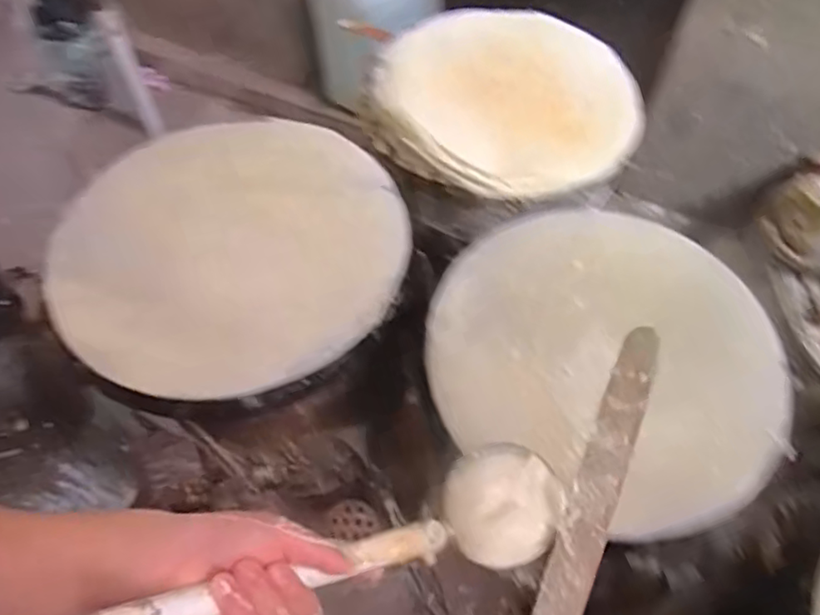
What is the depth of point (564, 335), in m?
0.609
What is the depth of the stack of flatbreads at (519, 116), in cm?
90.8
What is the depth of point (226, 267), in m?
0.671
